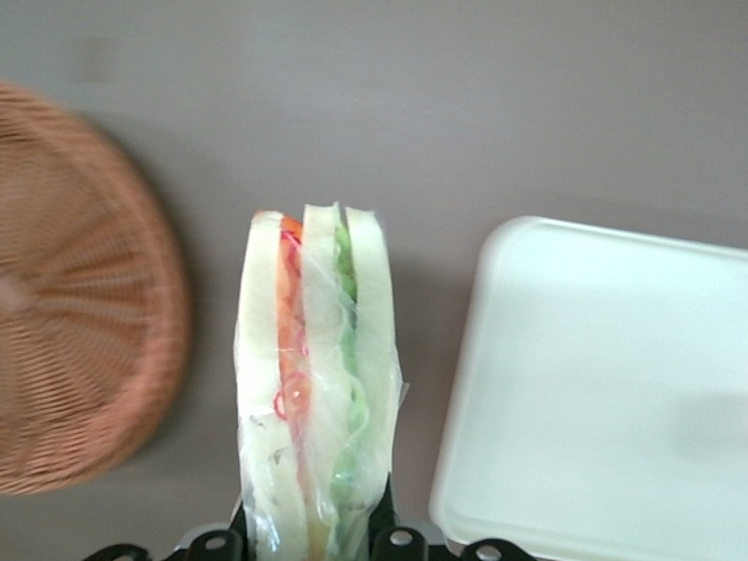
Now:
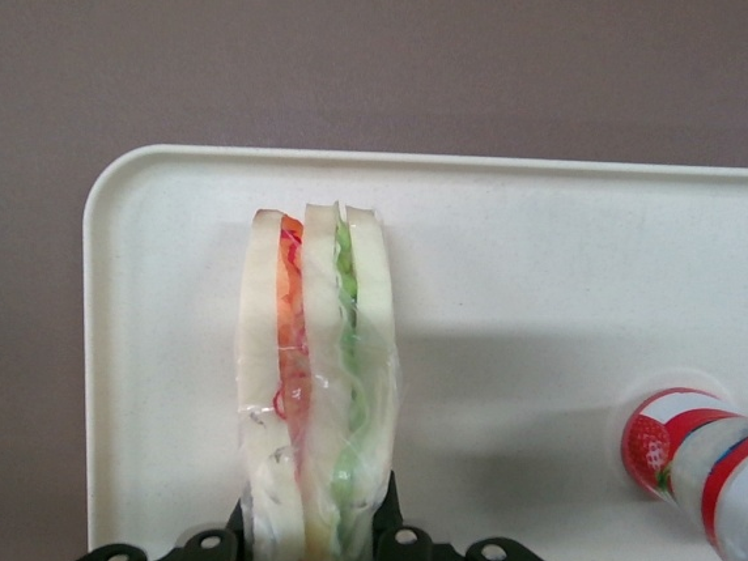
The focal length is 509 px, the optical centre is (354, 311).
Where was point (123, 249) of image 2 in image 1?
[497, 269]
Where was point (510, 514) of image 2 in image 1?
[686, 447]
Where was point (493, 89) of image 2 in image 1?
[739, 202]
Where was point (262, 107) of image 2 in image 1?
[595, 195]
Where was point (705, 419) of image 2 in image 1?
out of view
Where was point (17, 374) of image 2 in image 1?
[413, 331]
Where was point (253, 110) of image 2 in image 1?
[589, 196]
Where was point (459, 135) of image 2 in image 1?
[710, 227]
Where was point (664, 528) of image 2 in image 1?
out of view
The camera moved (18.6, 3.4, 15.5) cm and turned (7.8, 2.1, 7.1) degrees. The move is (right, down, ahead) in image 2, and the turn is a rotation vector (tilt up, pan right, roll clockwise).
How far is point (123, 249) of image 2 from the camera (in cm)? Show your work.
In image 1: (497, 269)
Lens distortion: small
Corrected for the turn = (497, 269) rotated by (-7.8, -2.1, -7.1) degrees = (475, 322)
Shift in x = 475 - 123 = 352 px
Pixels from centre = 475 - 354 = 121 px
Depth = (focal length * move right - pixels from centre * move ahead) / shift = (509 * 18.6 - 121 * 15.5) / 352 = (9467.4 - 1875.5) / 352 = 7591.9 / 352 = 21.6 cm
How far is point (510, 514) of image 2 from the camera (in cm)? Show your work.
In image 1: (686, 447)
Lens distortion: small
Corrected for the turn = (686, 447) rotated by (-7.8, -2.1, -7.1) degrees = (692, 477)
Shift in x = 692 - 510 = 182 px
Pixels from centre = 692 - 354 = 338 px
Depth = (focal length * move right - pixels from centre * move ahead) / shift = (509 * 18.6 - 338 * 15.5) / 182 = (9467.4 - 5239) / 182 = 4228.4 / 182 = 23.2 cm
